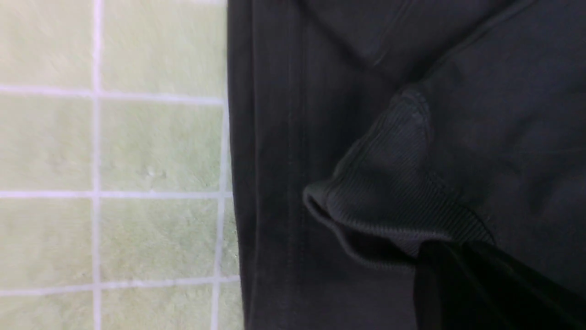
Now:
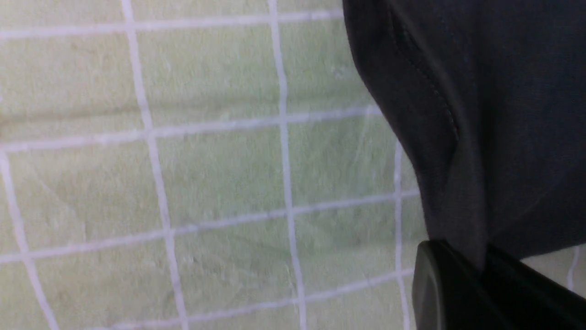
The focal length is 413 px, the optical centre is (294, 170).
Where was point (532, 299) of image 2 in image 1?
on the gripper
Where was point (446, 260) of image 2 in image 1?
on the gripper
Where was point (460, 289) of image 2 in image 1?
on the gripper
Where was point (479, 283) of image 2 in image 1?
on the gripper
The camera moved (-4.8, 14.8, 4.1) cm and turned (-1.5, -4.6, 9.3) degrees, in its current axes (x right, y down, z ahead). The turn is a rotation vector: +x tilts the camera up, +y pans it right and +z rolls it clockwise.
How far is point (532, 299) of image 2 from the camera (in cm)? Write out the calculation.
Match in image 1: it moves with the camera, so can't triangulate
Depth ≈ 8.7 cm
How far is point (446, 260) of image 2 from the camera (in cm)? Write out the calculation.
Match in image 1: it moves with the camera, so can't triangulate
Depth ≈ 10.3 cm
